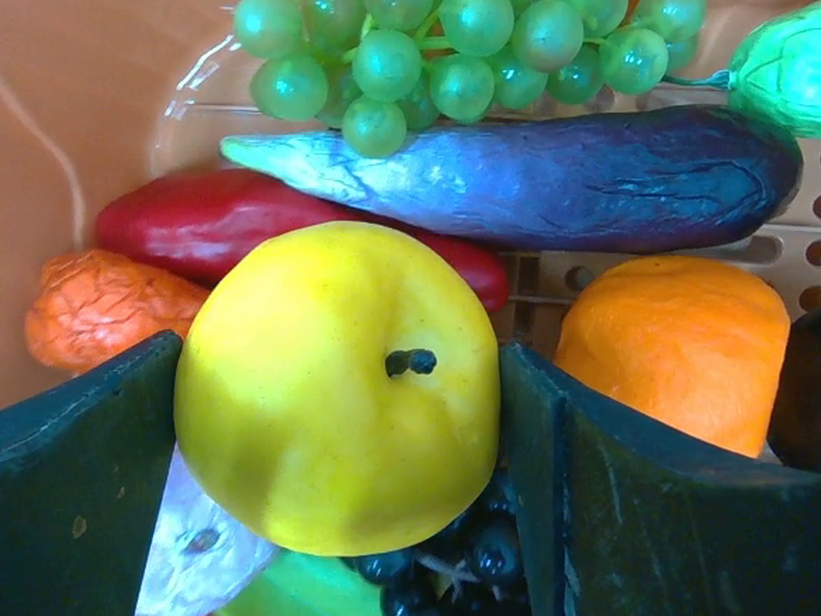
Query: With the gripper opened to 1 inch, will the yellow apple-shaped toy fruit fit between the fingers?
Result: no
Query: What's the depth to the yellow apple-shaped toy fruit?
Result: approx. 4.5 inches
